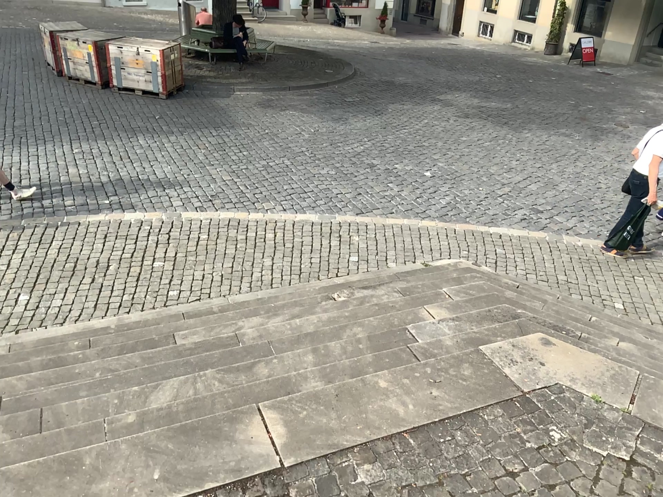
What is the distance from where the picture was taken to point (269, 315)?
4.11 metres

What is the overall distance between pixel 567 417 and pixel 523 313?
1089mm

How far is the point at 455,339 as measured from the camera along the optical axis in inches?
117

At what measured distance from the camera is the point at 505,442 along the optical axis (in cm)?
229

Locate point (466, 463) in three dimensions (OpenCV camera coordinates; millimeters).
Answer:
(555, 849, 2182)

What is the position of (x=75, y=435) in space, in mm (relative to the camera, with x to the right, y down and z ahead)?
(-1037, 769, 2279)

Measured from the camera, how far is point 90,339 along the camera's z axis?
3908 millimetres

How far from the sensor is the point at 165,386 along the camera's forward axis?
2.76 m

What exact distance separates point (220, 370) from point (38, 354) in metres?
1.48

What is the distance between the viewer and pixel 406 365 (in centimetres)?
277

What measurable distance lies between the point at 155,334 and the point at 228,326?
51 cm

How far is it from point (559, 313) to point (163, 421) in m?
2.54

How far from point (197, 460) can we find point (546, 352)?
5.94 feet

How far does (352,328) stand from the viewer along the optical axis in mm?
3477

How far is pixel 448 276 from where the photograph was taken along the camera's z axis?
4734mm

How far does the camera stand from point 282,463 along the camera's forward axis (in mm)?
2133

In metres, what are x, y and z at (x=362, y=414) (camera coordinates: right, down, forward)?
(0.16, 0.71, 2.37)

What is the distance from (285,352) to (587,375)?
1591 millimetres
